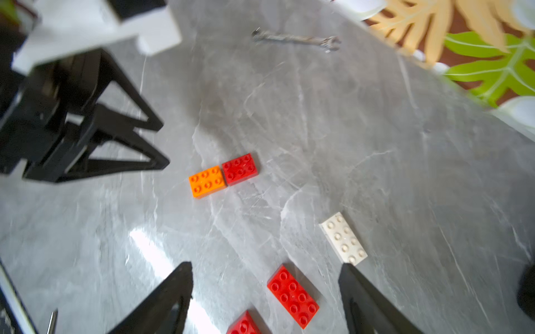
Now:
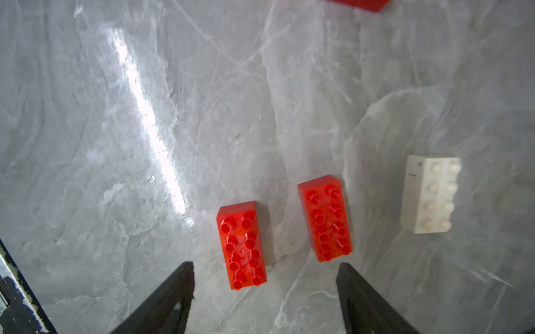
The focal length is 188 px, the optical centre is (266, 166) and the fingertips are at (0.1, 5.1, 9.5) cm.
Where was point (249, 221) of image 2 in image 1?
[245, 325]
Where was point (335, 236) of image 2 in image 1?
[302, 303]
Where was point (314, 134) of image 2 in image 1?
[260, 246]
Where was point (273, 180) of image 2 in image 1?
[251, 288]
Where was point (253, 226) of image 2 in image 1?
[251, 329]
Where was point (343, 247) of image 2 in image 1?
[310, 308]
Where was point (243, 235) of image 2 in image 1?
out of view
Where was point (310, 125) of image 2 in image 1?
[255, 243]
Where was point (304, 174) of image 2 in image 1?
[267, 272]
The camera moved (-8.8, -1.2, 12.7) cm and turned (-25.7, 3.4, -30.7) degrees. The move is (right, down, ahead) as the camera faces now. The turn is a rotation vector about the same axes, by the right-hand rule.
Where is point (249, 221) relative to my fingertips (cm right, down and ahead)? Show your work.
Same point in image 1: (245, 325)
Lens distortion: small, but non-square pixels can throw off triangulation
Estimated depth ≈ 15.1 cm
Right of the camera ≈ -1.3 cm
Down from the camera ≈ 4.1 cm
Offset = (right, down, depth) − fingertips = (-1.3, 4.1, 15.1) − (0.1, 5.1, 9.5) = (-1.4, -1.0, 5.6) cm
If I closed now, would that point be between the fingertips? no
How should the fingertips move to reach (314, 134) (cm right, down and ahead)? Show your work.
Same point in image 1: (260, 246)
Lens distortion: small
With the camera's turn undone = (260, 246) rotated by (25.7, -3.4, 30.7) degrees = (234, 145)
Disparity in x = 234 − 314 = -80 px
Pixels from centre = 234 − 266 = -32 px
Depth = (focal length × move right − pixels from centre × move ahead) ÷ disparity = (188 × (-8.8) − (-32) × 12.7) ÷ (-80) = (-1654.4 − (-406.4)) ÷ (-80) = -1248 ÷ (-80) = 15.6 cm
Right of the camera = (x − centre x) × depth ÷ focal length = (314 − 266) × 15.6 ÷ 188 = 4.0 cm
Down from the camera = (y − centre y) × depth ÷ focal length = (134 − 166) × 15.6 ÷ 188 = -2.7 cm
Offset = (right, down, depth) − fingertips = (4.0, -2.7, 15.6) − (0.1, 5.1, 9.5) = (3.9, -7.8, 6.1) cm
If I closed now, would that point be between the fingertips? no
